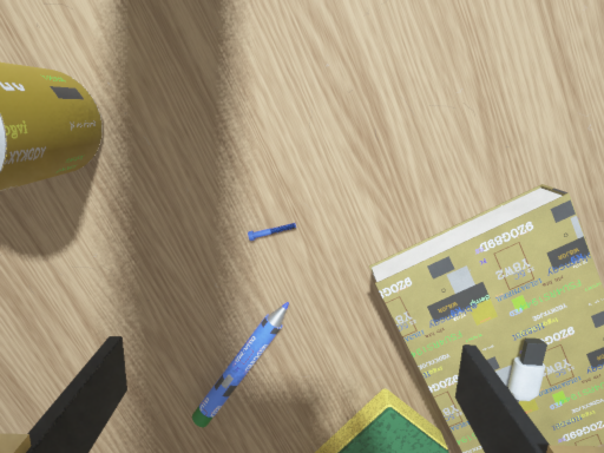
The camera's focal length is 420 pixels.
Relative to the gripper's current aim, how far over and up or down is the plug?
Right by 167 mm; down by 114 mm
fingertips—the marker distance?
Approx. 247 mm
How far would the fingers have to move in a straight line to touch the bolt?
Approx. 212 mm
